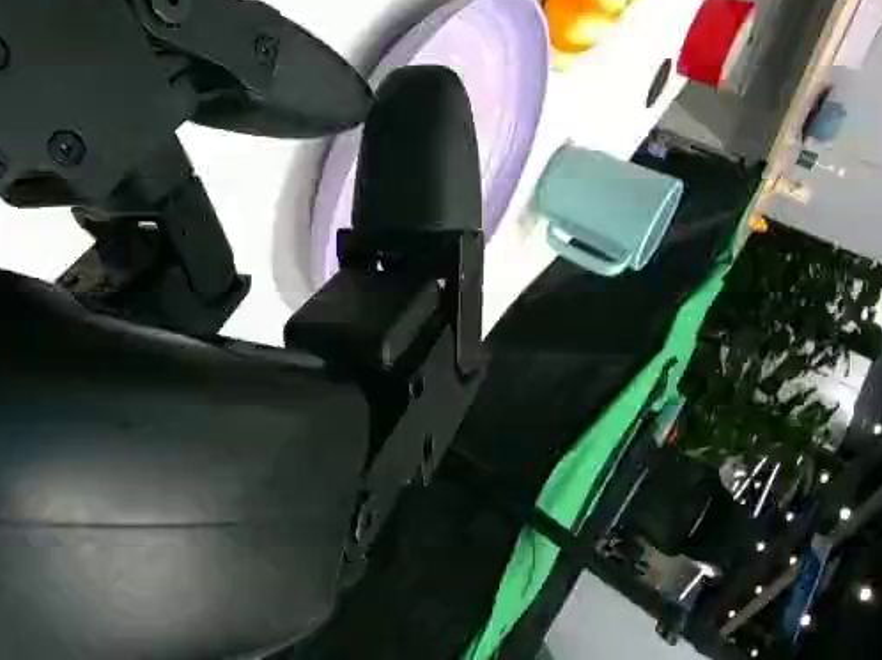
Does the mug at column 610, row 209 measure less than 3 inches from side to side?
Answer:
Nope
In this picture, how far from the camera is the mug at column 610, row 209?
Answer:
Approx. 20.8 inches
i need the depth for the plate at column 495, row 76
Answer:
Approx. 15.4 inches
